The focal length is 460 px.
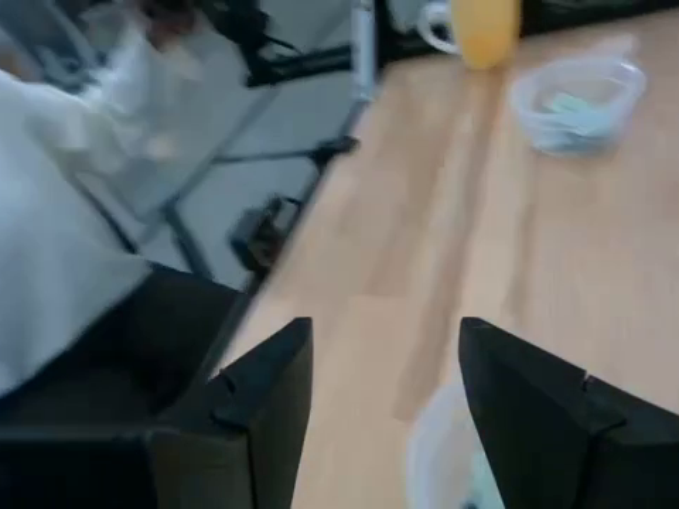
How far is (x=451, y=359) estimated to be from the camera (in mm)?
317

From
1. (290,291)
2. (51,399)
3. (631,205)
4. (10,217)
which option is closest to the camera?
(631,205)

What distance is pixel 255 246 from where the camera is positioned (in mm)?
426

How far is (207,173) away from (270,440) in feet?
7.773

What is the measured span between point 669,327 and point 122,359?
2.479 ft

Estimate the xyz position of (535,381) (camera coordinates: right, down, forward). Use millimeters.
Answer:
(31, 20, 72)

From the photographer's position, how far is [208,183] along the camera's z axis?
2211mm

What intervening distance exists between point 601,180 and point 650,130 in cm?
7.8

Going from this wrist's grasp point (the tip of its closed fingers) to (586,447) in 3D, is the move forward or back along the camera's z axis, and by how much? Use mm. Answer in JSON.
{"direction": "back", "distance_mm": 50}

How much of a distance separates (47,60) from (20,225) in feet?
9.411

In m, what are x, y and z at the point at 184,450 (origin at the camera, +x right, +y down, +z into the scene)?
(-0.014, 0.017, 0.040)

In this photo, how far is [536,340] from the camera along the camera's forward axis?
305 mm

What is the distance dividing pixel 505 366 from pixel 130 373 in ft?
2.583

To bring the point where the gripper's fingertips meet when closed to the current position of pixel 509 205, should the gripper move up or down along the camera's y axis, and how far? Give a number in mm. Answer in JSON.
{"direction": "up", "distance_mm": 63}

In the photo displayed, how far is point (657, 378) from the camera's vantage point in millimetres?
262

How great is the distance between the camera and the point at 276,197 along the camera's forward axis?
48.4 cm

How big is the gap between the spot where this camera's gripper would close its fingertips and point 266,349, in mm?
34

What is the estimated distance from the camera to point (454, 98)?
571 millimetres

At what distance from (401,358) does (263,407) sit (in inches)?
11.00

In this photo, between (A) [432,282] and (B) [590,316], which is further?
(A) [432,282]

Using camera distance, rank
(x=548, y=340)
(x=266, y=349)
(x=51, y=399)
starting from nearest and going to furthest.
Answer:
(x=266, y=349), (x=548, y=340), (x=51, y=399)

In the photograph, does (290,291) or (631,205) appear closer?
(631,205)

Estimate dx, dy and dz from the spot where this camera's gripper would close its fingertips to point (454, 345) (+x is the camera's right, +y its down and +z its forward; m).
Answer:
(0.071, 0.046, 0.214)

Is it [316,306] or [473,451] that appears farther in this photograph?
[316,306]

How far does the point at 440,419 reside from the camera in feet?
0.803

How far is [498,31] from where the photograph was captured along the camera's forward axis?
554 millimetres

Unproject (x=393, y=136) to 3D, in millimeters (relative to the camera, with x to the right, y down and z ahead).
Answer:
(66, -144, 556)
